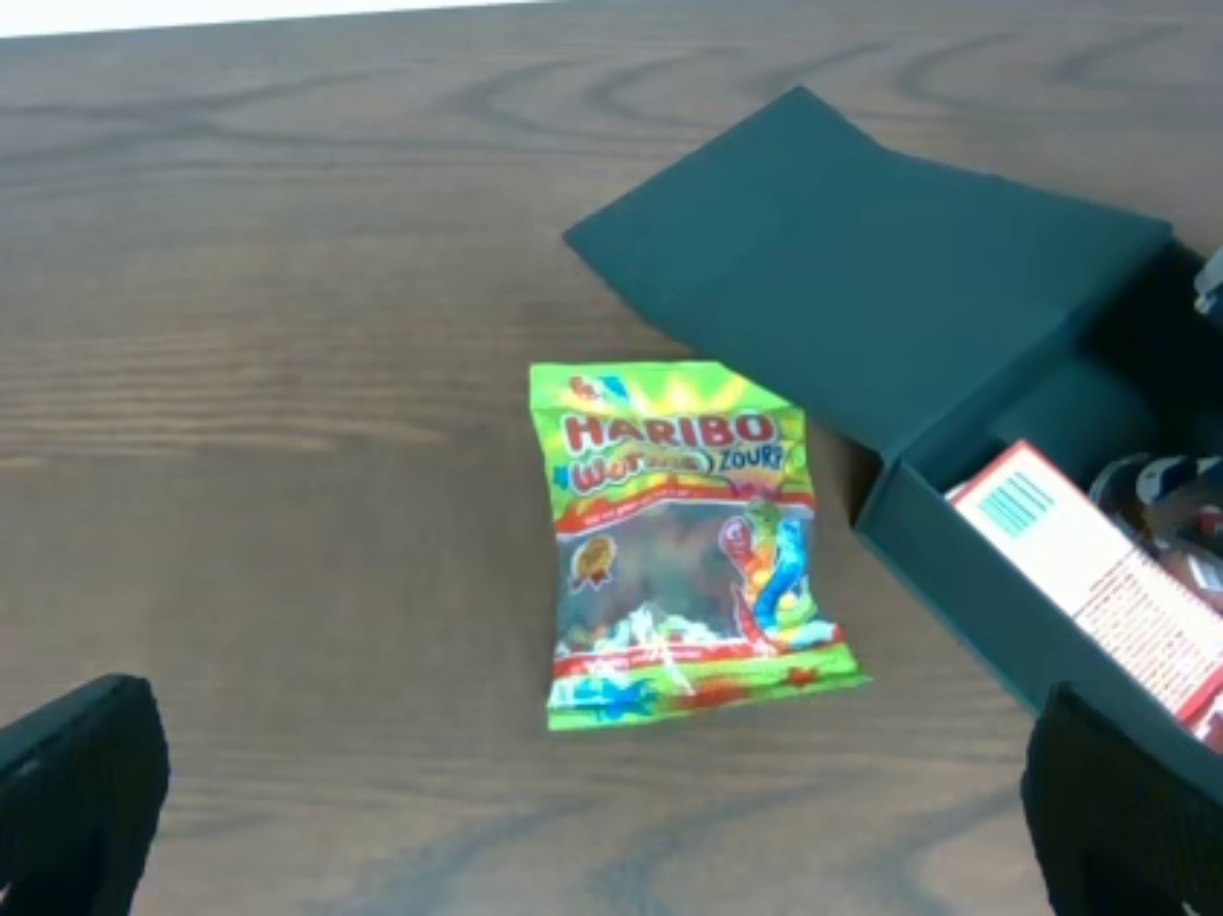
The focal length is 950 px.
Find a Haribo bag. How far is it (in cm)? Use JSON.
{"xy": [691, 630], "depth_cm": 41.4}
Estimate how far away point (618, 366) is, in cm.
48.0
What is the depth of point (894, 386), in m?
0.43
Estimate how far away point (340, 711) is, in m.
0.43
